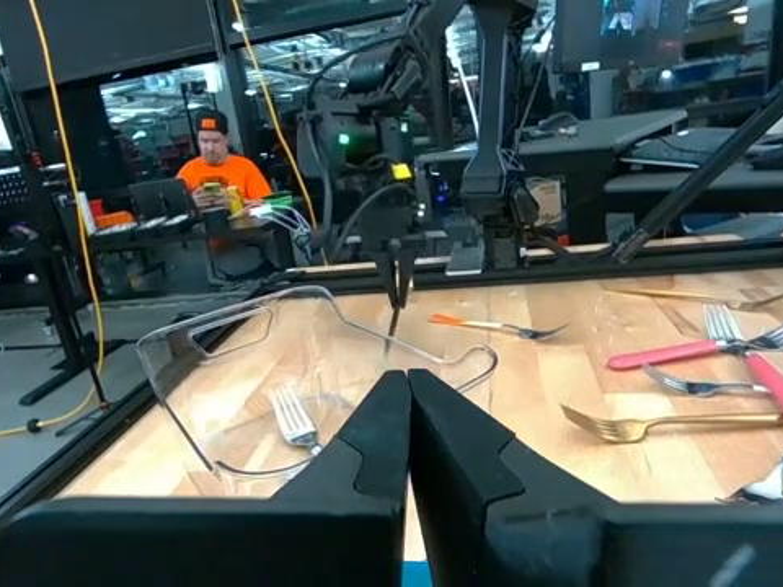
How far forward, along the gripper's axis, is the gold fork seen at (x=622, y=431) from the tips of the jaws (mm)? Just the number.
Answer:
233
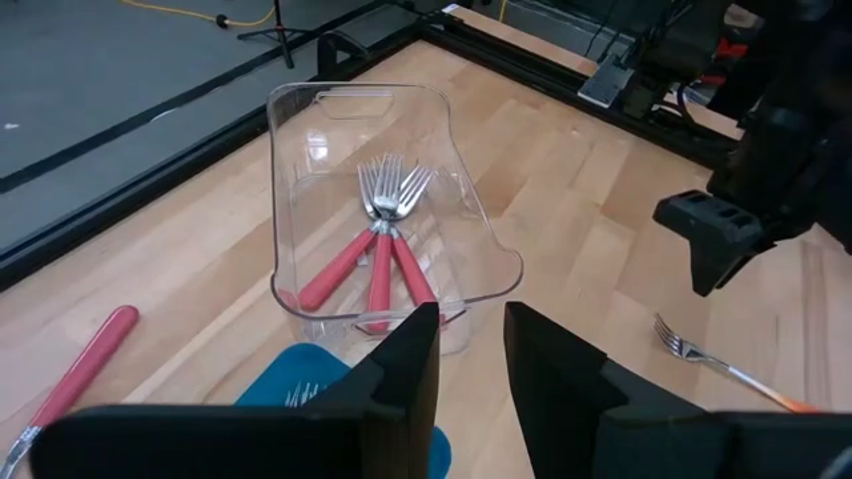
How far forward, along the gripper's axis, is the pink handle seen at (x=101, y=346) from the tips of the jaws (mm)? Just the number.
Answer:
176
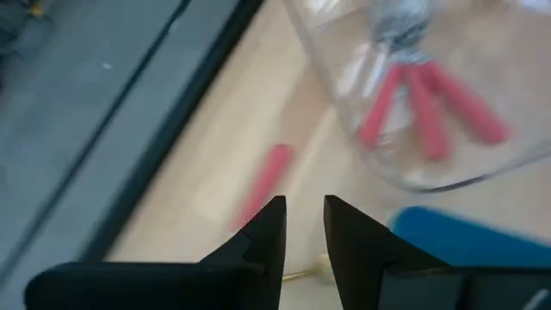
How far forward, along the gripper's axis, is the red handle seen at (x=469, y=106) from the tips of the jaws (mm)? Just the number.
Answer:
151
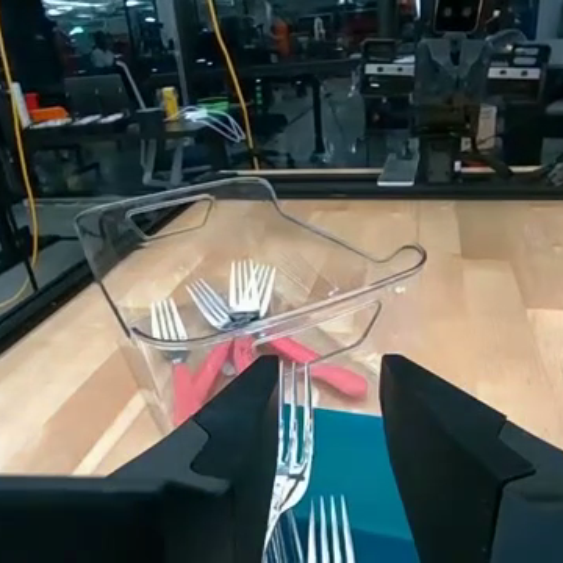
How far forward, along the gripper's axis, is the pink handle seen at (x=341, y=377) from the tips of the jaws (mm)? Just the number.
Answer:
213
